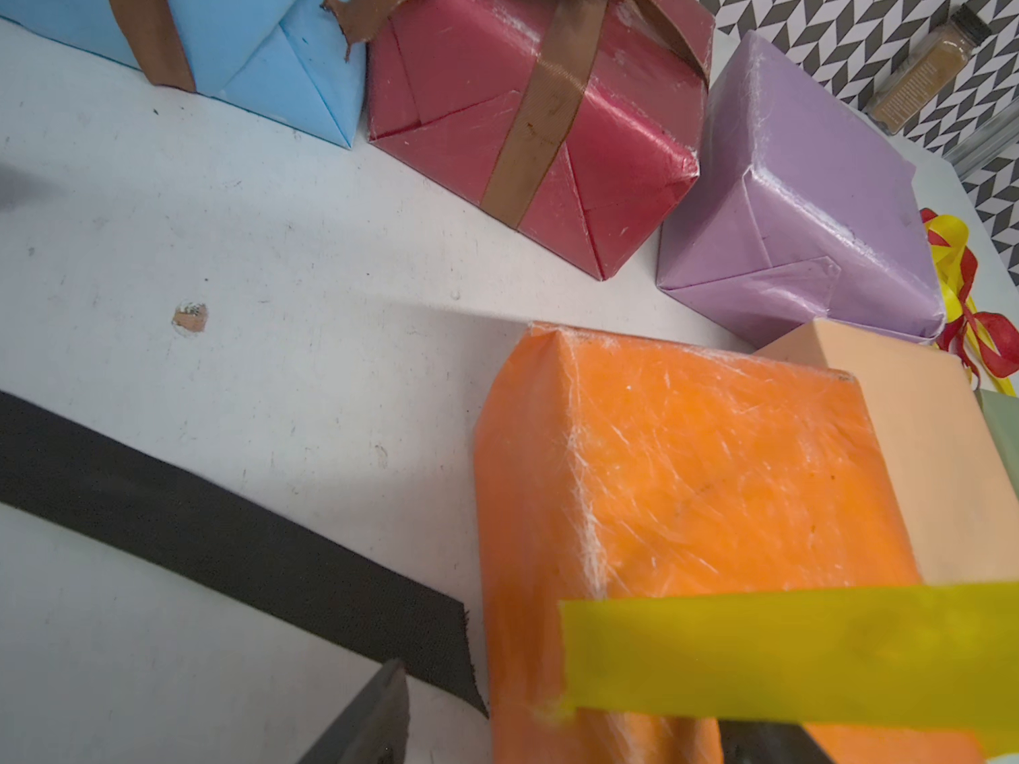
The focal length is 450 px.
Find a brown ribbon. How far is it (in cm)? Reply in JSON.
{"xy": [157, 65], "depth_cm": 17.1}
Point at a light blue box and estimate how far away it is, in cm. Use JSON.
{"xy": [265, 46], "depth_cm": 16.9}
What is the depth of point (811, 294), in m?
0.24
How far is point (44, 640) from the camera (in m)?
0.12
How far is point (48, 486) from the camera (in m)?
0.13
